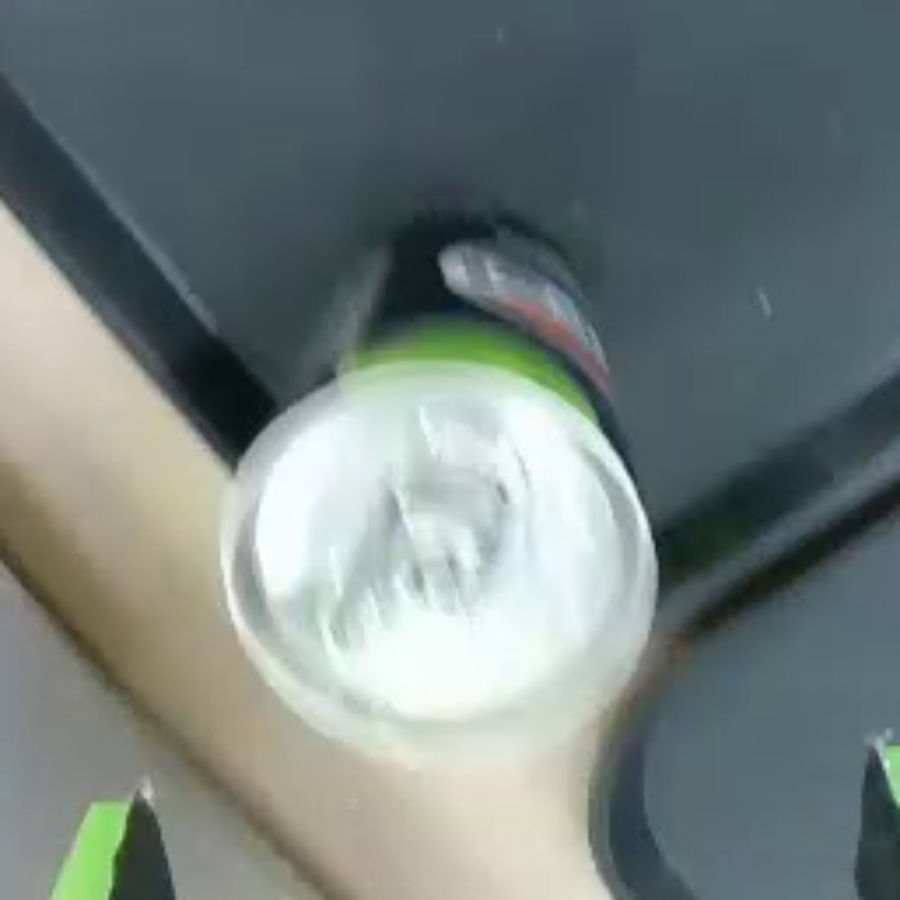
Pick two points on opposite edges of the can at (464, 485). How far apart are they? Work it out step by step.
True size ≈ 4.9 cm
Edge pixels: (221, 548), (621, 446)
Apparent size = √((621 - 221)² + (548 - 446)²) = 413 px
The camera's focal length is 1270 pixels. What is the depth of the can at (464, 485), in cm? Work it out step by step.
Depth = focal length · true size / apparent size = 1270 · 4.9 / 413 = 15.1 cm
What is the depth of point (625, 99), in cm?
24.0
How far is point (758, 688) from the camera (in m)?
0.28
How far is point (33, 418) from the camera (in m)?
0.27
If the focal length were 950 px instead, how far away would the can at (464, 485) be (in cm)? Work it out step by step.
Depth = focal length · true size / apparent size = 950 · 4.9 / 413 = 11.3 cm
